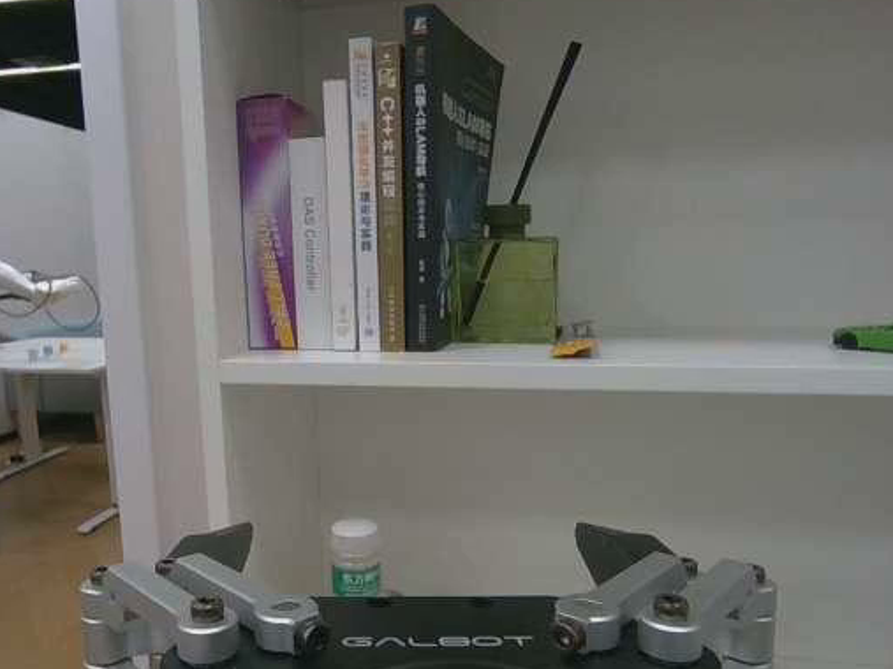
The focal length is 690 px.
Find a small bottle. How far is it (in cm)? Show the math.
Pixel: (354, 539)
Edge pixels: (332, 557), (379, 557)
Size in pixels = 379 − 332 = 47 px
Physical size ≈ 3.9 cm
Distance = focal length × physical size / size in pixels = 690 × 3.9 / 47 = 57.3 cm
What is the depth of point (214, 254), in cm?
52.1
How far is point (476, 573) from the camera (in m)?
0.773
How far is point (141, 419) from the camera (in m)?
0.828
